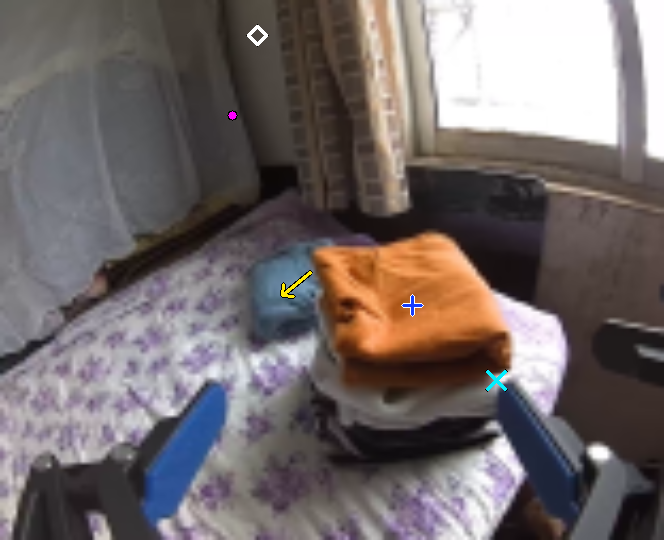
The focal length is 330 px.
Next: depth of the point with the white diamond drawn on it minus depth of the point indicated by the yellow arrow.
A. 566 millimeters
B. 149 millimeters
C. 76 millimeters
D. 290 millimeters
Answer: D.
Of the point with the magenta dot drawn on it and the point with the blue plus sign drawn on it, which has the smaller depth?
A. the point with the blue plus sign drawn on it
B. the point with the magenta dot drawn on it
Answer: A.
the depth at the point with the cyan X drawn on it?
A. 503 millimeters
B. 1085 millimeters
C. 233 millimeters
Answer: C.
